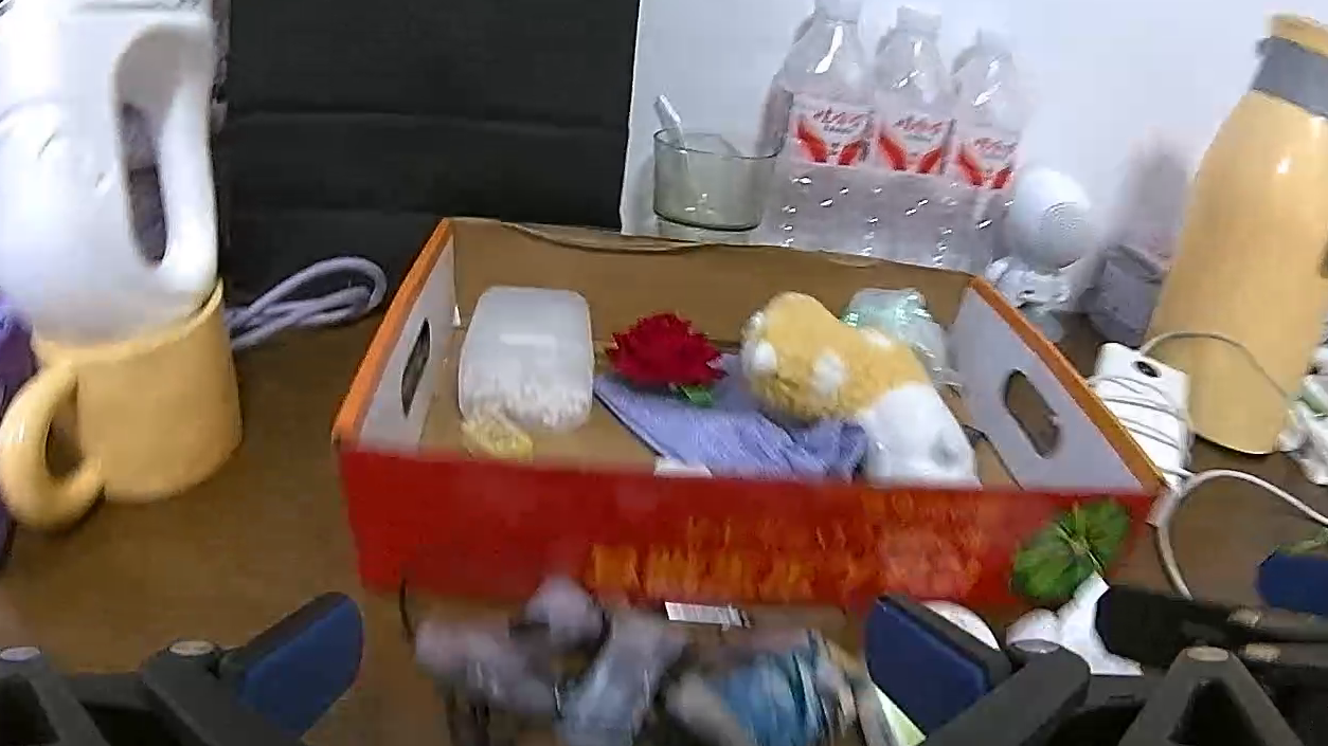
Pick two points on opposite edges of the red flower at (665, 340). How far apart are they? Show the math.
Real size: about 3.9 cm
Endpoints: (665, 313), (665, 387)
Size in pixels = 387 - 313 = 74 px
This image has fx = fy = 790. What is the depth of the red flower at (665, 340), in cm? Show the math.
Distance = focal length * real size / size in pixels = 790 * 3.9 / 74 = 41.6 cm
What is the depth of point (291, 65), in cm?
41.2
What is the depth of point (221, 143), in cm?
43.4
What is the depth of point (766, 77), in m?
0.53
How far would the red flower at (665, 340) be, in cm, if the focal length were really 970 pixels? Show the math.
Distance = focal length * real size / size in pixels = 970 * 3.9 / 74 = 51.1 cm
